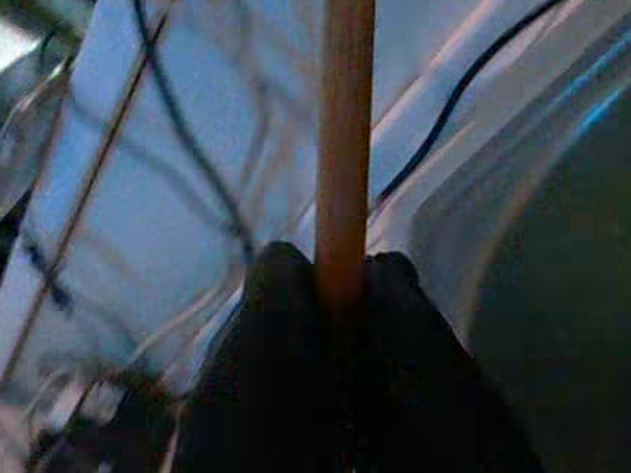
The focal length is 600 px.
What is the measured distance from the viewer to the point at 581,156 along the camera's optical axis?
0.903 ft

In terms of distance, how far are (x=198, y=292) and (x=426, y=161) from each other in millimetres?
259

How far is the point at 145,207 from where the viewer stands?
18.69 inches

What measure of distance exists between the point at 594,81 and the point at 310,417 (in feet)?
0.846

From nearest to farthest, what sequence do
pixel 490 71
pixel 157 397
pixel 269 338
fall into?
1. pixel 269 338
2. pixel 490 71
3. pixel 157 397

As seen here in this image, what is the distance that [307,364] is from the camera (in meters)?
0.070

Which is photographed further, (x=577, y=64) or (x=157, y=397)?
(x=157, y=397)

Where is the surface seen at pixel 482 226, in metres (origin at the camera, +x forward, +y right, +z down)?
(0.298, 0.083, -0.005)

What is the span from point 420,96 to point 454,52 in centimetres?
3.6

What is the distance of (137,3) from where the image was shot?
335 millimetres

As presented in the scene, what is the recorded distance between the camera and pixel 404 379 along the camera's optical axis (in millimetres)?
70

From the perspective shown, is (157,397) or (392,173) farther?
(157,397)

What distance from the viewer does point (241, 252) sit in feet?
1.620

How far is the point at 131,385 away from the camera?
646 millimetres

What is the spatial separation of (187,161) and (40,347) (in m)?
0.386

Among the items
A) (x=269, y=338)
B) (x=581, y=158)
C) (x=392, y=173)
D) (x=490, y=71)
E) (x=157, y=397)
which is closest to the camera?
(x=269, y=338)

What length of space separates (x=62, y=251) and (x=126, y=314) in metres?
0.098

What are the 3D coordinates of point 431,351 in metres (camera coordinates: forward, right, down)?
(0.073, 0.014, 0.014)

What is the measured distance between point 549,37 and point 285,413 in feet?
1.031

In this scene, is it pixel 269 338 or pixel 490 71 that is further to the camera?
pixel 490 71

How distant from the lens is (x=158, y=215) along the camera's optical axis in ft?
1.572

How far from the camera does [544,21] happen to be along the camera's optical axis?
0.322 m

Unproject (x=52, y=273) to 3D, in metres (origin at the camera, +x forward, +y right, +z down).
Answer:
(0.558, -0.256, 0.036)
